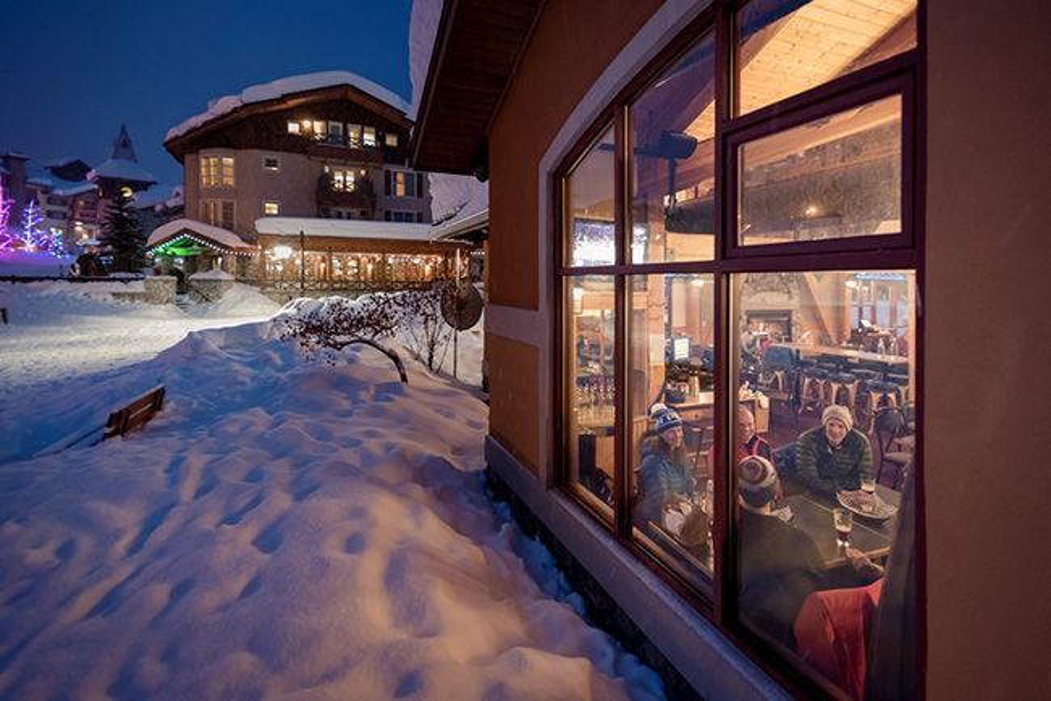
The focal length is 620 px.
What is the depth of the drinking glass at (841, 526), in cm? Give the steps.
Edges: (842, 508), (844, 548)
True size ≈ 25.0 cm
Size in the image = √((844 - 842)² + (548 - 508)²) = 40 px
Distance = focal length · true size / size in the image = 620 · 25.0 / 40 = 387.5 cm
